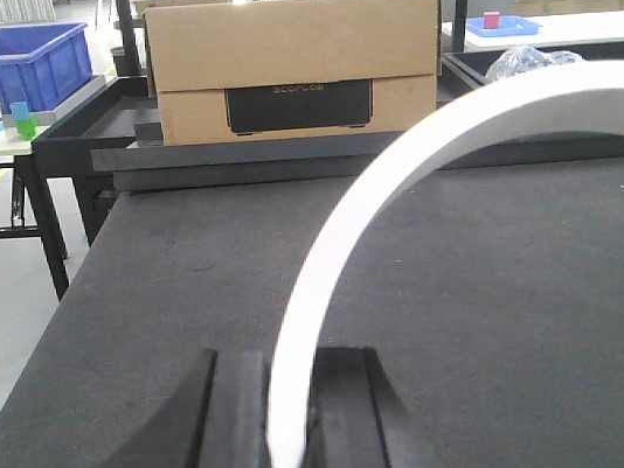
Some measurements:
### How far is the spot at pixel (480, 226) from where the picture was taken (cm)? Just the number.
83.1

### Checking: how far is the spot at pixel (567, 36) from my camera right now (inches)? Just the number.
85.3

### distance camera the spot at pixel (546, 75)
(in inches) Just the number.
4.6

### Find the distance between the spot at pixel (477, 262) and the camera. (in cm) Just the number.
75.1

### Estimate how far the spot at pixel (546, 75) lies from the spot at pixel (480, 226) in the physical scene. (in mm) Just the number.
738

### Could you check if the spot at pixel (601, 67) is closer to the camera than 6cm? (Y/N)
N

